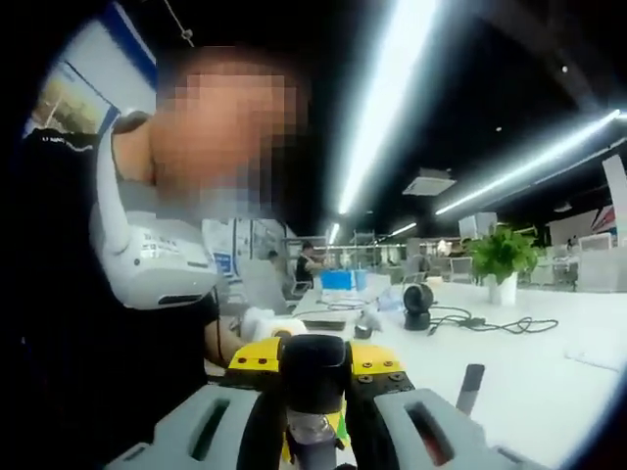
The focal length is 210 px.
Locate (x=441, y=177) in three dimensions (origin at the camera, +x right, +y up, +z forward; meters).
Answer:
(2.072, 1.114, 3.114)

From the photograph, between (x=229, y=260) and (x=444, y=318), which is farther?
(x=229, y=260)

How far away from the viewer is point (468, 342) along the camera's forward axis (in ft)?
1.207

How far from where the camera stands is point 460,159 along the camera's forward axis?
8.639 ft

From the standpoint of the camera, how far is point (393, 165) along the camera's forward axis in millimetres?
3236

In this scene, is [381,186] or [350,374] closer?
[350,374]

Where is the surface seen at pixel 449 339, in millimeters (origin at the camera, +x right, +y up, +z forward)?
(322, -250, 419)

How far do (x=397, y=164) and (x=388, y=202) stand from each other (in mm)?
1636

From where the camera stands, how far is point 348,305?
100.0 centimetres

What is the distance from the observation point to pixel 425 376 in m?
0.281

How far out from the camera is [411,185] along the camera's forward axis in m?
3.530

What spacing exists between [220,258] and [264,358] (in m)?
2.418

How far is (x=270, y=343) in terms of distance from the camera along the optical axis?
9.2cm

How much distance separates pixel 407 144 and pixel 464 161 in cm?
112.1

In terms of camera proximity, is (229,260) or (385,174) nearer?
(229,260)

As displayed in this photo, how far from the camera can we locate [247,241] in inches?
116.43

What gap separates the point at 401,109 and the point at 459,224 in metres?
3.183

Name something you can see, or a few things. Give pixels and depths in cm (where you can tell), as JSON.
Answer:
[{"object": "black cable", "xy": [499, 324]}, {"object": "cap", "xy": [313, 366], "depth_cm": 7.8}, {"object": "potted plant", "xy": [501, 264], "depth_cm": 55.1}]
